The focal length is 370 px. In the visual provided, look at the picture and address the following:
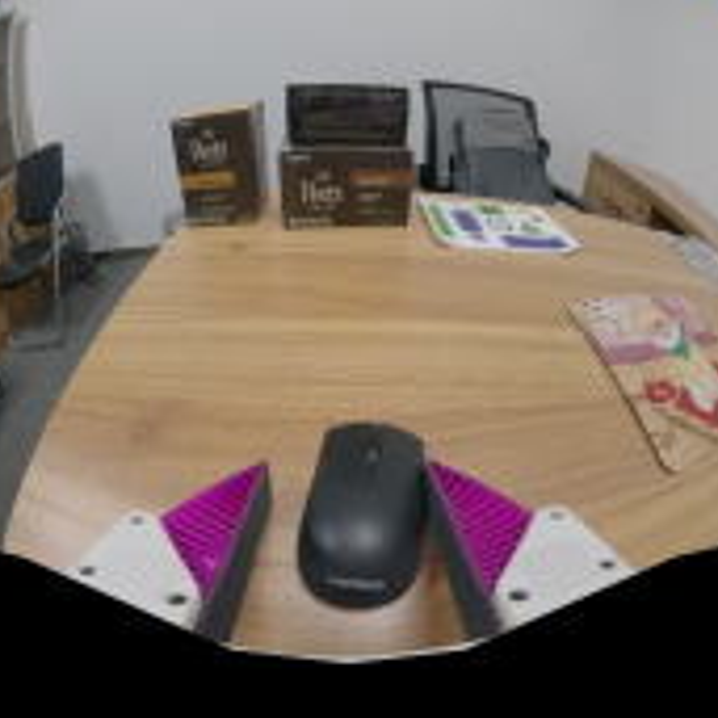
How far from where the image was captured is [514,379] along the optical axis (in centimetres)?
25.6

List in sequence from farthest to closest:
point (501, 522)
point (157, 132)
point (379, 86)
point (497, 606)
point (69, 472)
point (157, 132) > point (379, 86) > point (69, 472) > point (501, 522) > point (497, 606)

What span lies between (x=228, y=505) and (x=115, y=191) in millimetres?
1993

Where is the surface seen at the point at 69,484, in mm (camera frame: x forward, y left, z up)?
(176, 192, -90)

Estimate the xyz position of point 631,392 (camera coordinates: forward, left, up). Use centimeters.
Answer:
(24.0, -22.6, -3.3)

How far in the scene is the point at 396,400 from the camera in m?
0.243

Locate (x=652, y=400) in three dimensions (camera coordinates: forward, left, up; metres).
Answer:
(0.234, -0.250, -0.042)

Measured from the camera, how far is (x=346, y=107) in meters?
0.317

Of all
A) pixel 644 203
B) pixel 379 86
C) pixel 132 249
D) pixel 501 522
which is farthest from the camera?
pixel 132 249

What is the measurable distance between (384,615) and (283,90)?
1636 mm

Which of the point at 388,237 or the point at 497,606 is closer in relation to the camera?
the point at 497,606

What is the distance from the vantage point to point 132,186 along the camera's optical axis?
4.687 ft

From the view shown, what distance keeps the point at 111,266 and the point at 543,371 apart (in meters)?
2.131

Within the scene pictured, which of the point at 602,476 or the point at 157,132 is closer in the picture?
the point at 602,476

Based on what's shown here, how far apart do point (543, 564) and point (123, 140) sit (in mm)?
1985

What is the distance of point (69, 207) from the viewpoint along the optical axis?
1445 mm

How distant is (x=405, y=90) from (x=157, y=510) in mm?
421

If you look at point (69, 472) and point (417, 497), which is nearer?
point (417, 497)

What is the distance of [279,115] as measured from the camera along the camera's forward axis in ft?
4.162

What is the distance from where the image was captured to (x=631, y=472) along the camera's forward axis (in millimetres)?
195

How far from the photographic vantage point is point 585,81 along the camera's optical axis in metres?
1.032

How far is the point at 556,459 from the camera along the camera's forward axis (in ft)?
0.686

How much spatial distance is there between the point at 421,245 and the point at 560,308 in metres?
0.163
